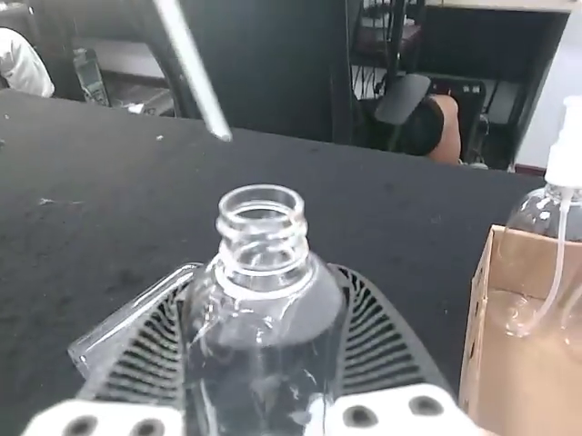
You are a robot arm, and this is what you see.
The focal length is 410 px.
| the point at (506, 282) distance from viewpoint (cm) | 28 |
| straight-line distance the point at (437, 323) to the point at (506, 282) (cm) | 6 |
| measured depth of the point at (137, 270) (cm) | 31 |
| less depth (the point at (395, 361) vs the point at (437, 323)) | point at (395, 361) |
| sensor-to-point at (546, 367) distance (cm) | 25 |
